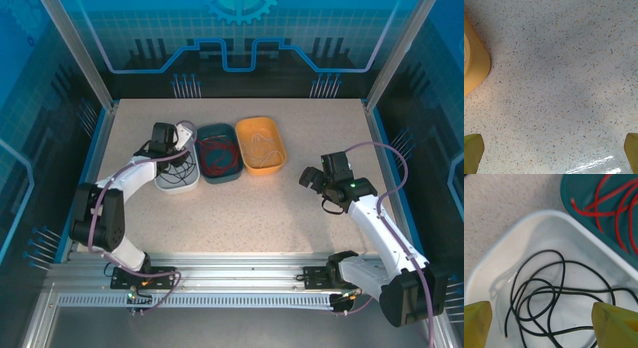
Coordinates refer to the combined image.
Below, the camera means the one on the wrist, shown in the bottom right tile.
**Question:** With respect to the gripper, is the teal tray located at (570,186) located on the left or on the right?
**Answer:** Right.

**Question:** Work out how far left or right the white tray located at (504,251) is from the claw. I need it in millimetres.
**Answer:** Left 47 millimetres.

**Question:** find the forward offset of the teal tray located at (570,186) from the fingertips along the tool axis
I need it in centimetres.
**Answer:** 11.7 centimetres.

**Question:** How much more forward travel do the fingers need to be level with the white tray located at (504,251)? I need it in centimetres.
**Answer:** 10.2 centimetres.

